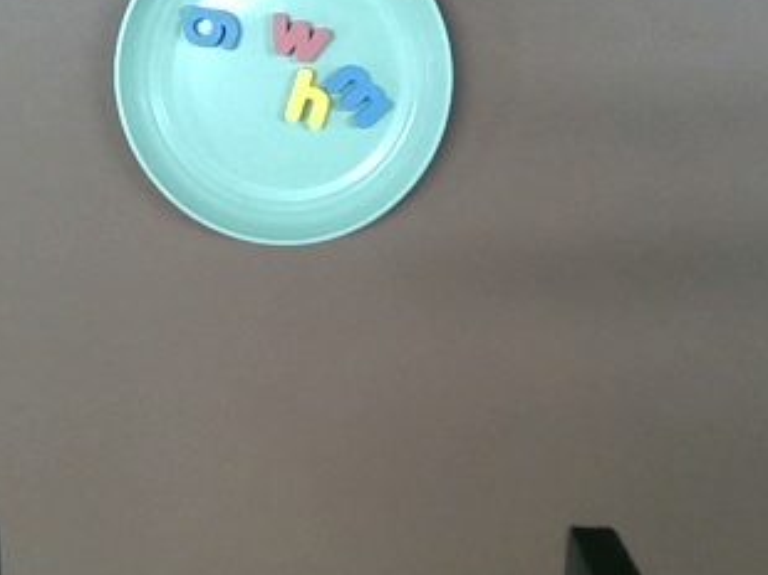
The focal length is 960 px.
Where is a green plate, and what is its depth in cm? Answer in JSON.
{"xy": [229, 63], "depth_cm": 58.6}
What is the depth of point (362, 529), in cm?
65.7
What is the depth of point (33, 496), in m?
0.65
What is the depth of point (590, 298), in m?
0.62
